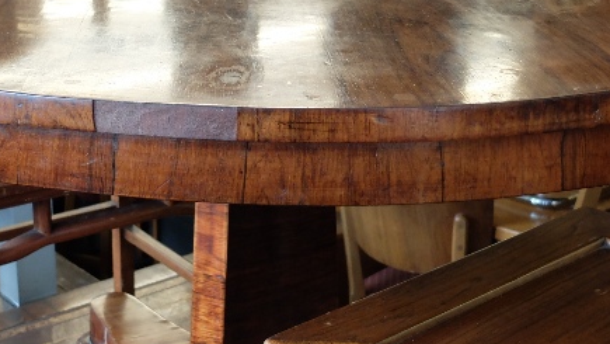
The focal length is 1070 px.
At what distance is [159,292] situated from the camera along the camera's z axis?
242 cm

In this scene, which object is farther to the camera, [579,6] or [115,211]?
[115,211]

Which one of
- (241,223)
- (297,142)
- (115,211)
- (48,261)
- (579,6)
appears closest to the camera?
(297,142)

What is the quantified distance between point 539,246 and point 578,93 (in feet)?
1.22

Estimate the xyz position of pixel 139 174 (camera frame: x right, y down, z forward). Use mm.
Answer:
(-115, 2, 737)

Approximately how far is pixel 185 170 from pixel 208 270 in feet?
1.67

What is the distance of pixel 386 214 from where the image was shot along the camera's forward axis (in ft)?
6.13

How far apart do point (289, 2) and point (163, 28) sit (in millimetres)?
164

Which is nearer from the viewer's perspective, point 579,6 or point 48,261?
point 579,6

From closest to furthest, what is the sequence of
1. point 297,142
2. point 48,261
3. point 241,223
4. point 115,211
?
point 297,142, point 241,223, point 115,211, point 48,261

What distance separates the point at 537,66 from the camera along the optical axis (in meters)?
0.79

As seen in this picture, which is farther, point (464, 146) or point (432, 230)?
point (432, 230)

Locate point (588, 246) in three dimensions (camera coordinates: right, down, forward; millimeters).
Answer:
(278, 72, 1080)

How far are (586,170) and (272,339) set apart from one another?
296mm

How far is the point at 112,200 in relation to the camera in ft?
5.72

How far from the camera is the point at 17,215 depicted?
8.22 feet

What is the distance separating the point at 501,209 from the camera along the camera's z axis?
8.41 feet

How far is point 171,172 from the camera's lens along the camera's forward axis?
0.73 m

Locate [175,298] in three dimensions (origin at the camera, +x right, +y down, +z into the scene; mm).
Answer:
(-289, 281, 2394)

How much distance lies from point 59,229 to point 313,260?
18.6 inches

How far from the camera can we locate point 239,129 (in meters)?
0.69

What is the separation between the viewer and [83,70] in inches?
30.3

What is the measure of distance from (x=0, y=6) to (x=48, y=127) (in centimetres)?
30
